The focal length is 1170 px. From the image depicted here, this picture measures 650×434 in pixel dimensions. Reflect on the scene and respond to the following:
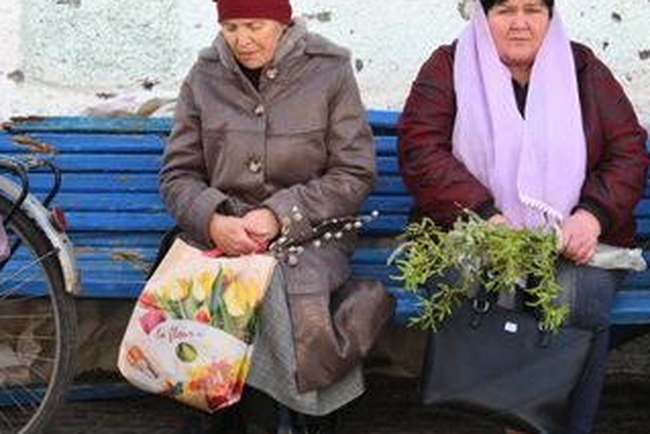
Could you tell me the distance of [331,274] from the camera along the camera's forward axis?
129 inches

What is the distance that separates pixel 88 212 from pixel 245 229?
36.2 inches

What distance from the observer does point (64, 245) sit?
330 centimetres

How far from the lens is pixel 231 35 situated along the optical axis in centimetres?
335

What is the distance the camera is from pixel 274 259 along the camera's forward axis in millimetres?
3217

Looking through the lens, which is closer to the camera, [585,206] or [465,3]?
[585,206]

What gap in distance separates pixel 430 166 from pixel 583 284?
0.55 meters

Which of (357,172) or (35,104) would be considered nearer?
(357,172)

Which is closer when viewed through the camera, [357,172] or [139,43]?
[357,172]

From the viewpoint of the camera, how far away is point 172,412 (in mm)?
3989

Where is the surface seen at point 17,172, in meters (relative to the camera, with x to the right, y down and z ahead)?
(-0.89, -0.13, 3.37)

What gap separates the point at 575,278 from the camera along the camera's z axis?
3271mm

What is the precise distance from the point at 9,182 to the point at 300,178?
0.84 meters

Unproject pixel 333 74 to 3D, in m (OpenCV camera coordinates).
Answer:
(0.02, -0.42, 3.42)

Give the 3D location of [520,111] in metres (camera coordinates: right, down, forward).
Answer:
(0.57, -0.31, 3.42)

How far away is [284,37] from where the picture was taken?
339cm

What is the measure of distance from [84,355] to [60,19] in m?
1.25

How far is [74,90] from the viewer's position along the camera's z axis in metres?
4.39

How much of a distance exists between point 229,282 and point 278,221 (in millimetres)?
234

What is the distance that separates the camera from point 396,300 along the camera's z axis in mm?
3538

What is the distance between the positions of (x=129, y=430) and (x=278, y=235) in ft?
3.15
